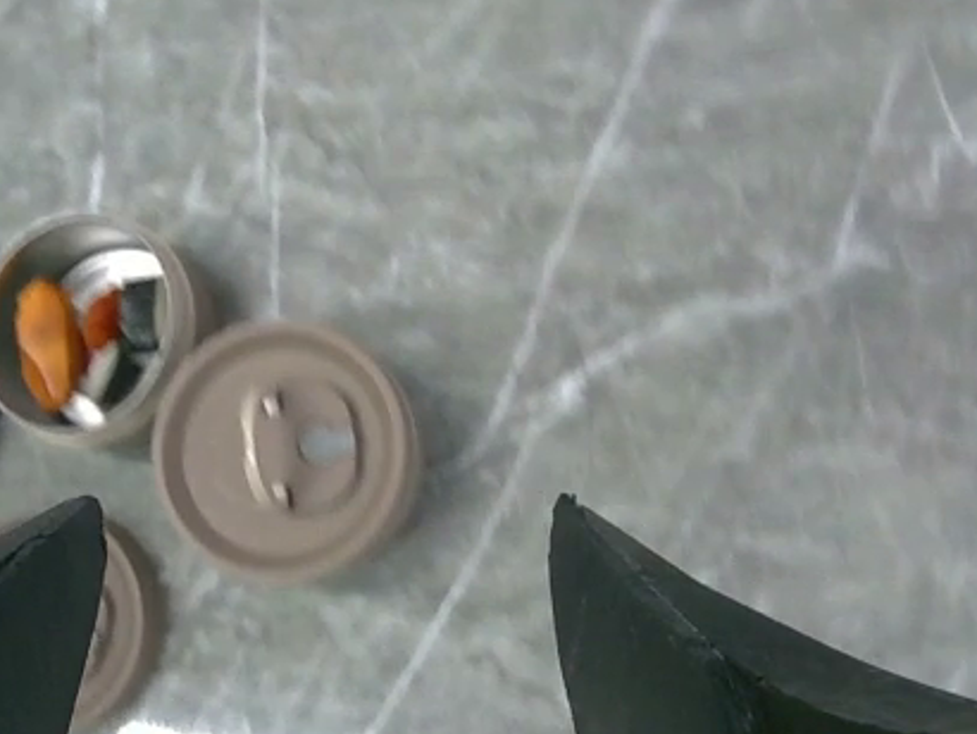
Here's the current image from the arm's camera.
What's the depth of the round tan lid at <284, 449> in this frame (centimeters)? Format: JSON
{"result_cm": 40.7}
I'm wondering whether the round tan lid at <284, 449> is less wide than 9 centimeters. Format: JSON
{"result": false}
